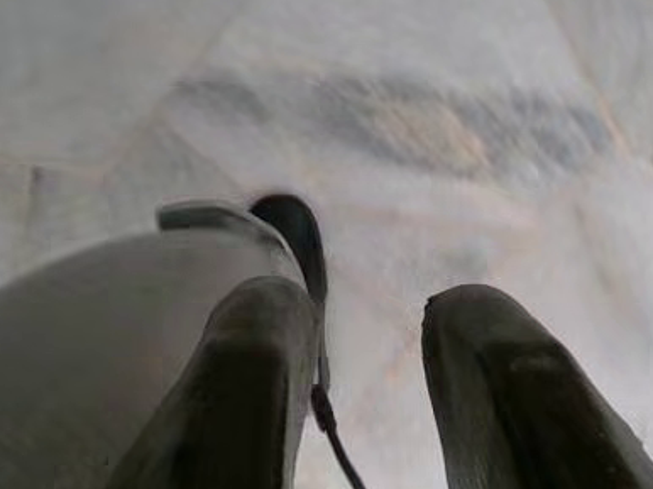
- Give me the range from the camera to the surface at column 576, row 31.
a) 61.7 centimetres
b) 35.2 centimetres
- a)
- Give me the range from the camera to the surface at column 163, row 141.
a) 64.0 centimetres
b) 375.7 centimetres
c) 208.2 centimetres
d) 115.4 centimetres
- a)
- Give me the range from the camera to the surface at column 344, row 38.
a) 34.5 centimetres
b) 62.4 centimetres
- b)
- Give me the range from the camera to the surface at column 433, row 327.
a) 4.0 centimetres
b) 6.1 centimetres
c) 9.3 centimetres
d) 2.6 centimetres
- c)
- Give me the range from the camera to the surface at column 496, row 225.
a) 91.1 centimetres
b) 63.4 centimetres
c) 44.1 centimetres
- b)
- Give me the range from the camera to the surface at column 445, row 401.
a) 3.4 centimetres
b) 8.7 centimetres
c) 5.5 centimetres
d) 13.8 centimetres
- b)
